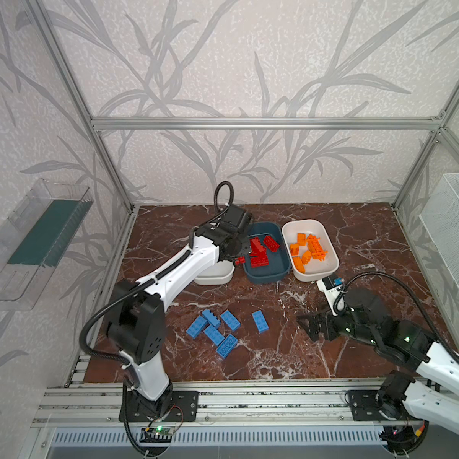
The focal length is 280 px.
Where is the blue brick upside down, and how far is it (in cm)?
(225, 347), 83.5 cm
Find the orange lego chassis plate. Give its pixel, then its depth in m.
(315, 247), 1.035 m
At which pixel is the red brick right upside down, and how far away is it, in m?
(257, 261), 1.021 m
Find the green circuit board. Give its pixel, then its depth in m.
(159, 433), 0.720 m
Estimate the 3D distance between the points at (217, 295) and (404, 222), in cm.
86.5
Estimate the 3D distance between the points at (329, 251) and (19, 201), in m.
0.926
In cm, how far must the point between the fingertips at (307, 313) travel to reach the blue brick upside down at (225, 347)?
27.1
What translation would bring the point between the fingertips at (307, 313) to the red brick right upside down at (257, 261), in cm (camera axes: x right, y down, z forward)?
-12.9, -11.1, 26.4
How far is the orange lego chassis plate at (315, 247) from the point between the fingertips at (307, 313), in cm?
33.3
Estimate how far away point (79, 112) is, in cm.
90.5
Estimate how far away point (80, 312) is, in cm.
93.1
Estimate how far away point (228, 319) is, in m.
0.895
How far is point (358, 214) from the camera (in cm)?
120.4
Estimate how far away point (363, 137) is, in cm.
103.4
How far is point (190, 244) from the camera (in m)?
0.589
